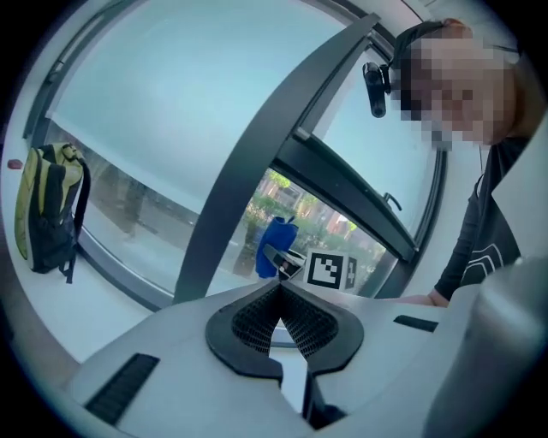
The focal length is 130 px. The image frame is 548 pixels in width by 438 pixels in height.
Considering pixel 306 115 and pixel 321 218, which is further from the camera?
pixel 321 218

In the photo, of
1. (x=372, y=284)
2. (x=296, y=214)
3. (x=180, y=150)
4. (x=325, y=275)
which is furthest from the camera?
(x=372, y=284)

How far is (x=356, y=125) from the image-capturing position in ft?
1.203

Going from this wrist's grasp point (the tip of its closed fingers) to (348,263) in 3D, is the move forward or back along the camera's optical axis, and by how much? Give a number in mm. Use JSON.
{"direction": "forward", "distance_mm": 64}

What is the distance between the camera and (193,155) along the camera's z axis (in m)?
0.293

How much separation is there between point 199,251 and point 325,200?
382 millimetres

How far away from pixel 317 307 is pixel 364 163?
1.671 ft

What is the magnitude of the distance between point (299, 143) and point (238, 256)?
0.384m

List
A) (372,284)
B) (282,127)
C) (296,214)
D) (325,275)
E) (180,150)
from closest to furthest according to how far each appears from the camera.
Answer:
(325,275) < (282,127) < (180,150) < (296,214) < (372,284)

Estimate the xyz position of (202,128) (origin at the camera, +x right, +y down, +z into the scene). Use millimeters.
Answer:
(-199, -238, 280)

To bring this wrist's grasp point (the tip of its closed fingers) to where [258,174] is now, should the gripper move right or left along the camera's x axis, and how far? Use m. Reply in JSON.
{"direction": "left", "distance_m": 0.043}

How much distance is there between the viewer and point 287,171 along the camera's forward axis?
0.346 m

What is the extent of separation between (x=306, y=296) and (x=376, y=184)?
536mm

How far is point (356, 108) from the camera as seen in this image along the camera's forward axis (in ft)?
1.159

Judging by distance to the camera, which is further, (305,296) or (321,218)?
(321,218)

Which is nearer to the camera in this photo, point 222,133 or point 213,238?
point 213,238

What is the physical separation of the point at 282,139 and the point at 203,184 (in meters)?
0.233

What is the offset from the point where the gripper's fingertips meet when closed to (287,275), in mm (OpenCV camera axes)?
(12, 59, 124)

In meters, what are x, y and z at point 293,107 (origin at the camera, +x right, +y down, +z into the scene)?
(0.034, -0.228, 0.220)

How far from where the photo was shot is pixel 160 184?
0.959 ft

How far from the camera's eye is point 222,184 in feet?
0.741

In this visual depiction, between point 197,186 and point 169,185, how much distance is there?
8.7 cm

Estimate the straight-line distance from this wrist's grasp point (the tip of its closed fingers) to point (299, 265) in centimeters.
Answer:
12.1

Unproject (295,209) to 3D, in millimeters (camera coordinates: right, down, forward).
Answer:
(64, -27, 429)

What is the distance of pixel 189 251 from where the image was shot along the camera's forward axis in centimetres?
23.4

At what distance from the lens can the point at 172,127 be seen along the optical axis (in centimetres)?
25.9

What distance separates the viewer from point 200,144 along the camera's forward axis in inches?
11.41
